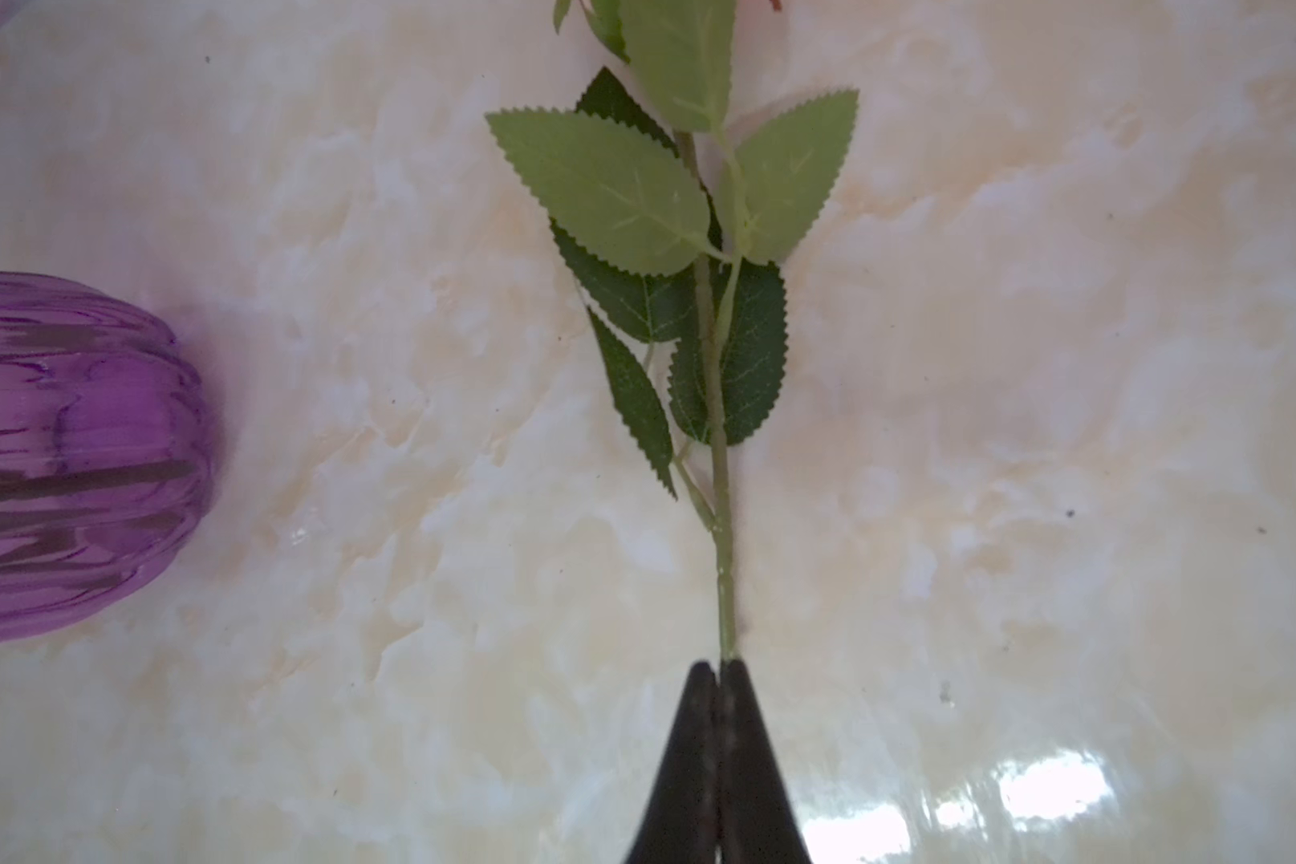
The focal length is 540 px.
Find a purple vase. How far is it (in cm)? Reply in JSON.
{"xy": [79, 420], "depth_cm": 15.1}
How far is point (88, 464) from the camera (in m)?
0.153
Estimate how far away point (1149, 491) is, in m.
0.126
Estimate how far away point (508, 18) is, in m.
0.166
